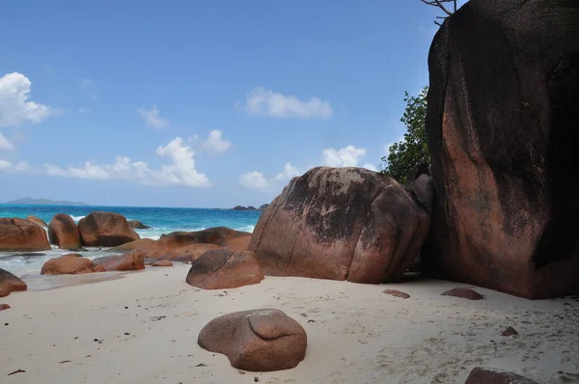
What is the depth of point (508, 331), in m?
4.809
